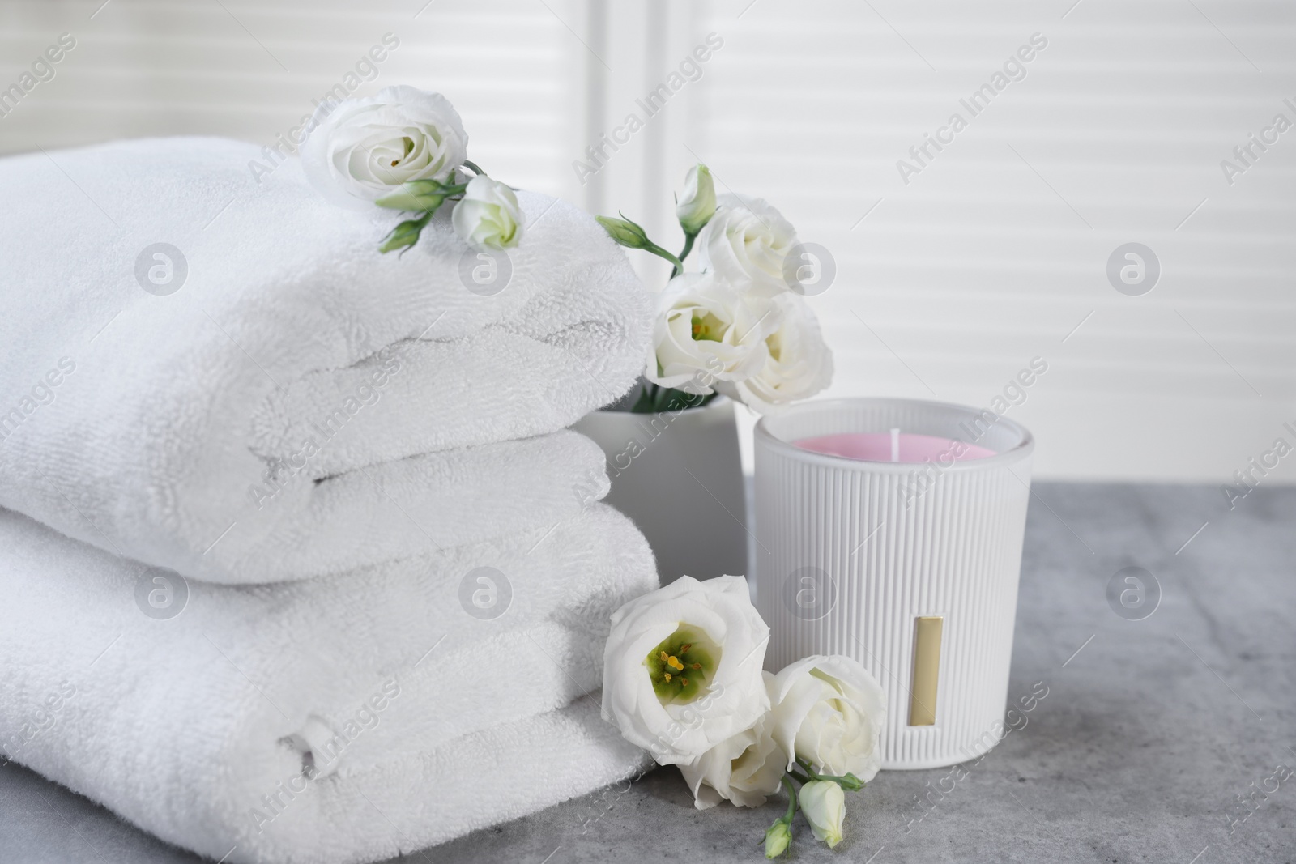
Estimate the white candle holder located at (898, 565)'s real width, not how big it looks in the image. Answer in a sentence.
To fit around the white candle holder located at (898, 565), the fingers should spread 8.4 cm.
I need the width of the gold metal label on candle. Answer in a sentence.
Measured across, the gold metal label on candle comes to 0.8 cm.
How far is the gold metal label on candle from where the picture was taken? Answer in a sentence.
The distance from the camera to the gold metal label on candle is 53.3 cm.
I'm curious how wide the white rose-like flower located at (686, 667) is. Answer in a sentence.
In reality, the white rose-like flower located at (686, 667) is 4.9 cm wide.
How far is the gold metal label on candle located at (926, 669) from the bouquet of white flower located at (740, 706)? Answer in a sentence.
In the real scene, the gold metal label on candle located at (926, 669) and the bouquet of white flower located at (740, 706) are separated by 6.5 cm, point to point.
